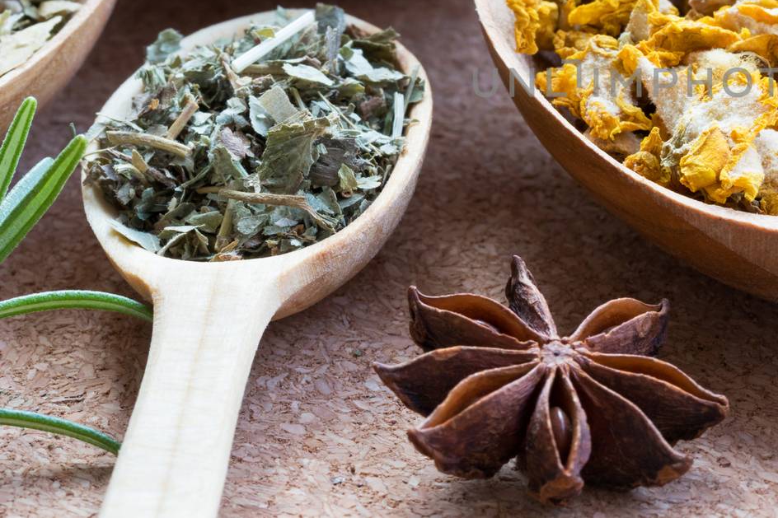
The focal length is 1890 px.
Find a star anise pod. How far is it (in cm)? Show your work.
Location: (547, 390)
Endpoints: (376, 364), (722, 419)
Size in the image = sqrt((722 - 376)^2 + (419 - 364)^2) = 350 px
Actual size ≈ 2.8 cm
Distance = focal length * actual size / size in the image = 1890 * 2.8 / 350 = 15.1 cm
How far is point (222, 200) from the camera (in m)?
0.16
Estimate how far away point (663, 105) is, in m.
0.17
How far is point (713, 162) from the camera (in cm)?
15.9
